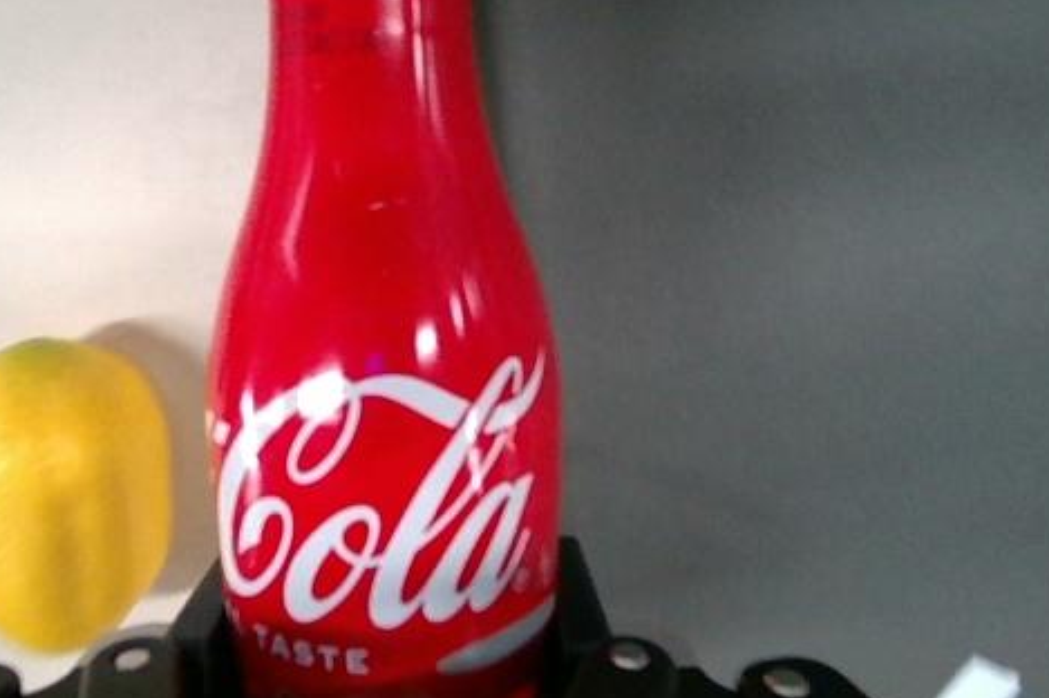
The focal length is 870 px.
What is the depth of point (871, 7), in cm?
22.0
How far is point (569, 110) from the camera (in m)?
0.226
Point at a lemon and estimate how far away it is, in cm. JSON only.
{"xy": [52, 491], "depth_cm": 19.1}
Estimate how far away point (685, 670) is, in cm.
11.1
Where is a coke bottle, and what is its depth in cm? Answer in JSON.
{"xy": [385, 394], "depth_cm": 10.0}
